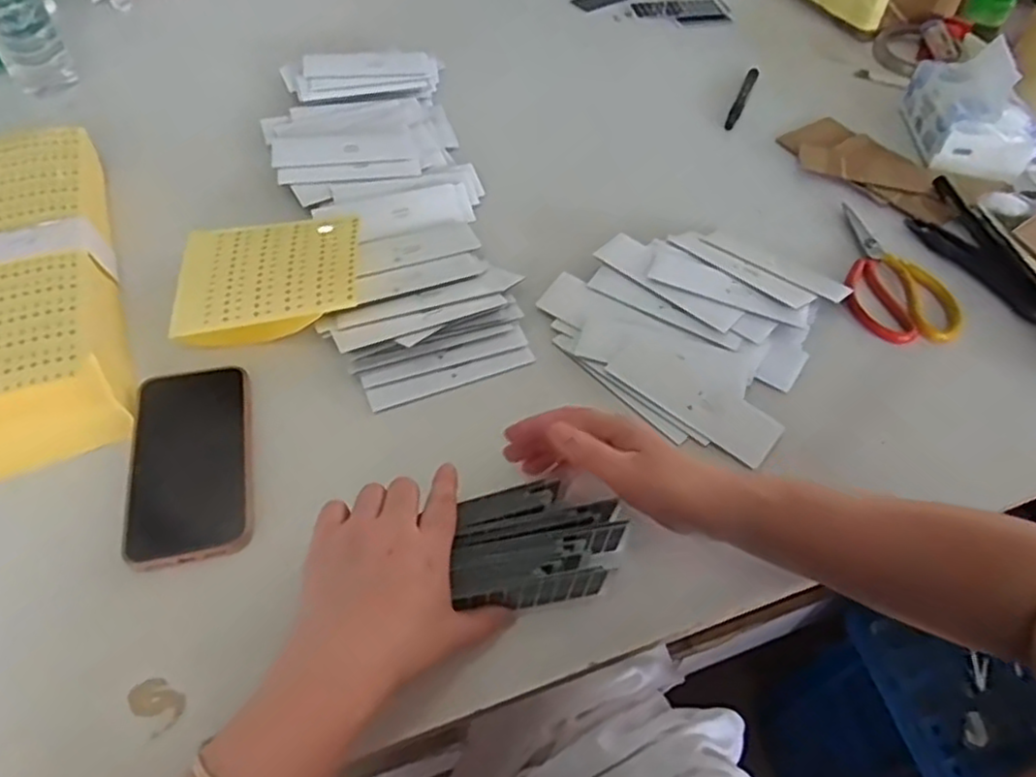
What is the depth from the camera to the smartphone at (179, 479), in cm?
49.9
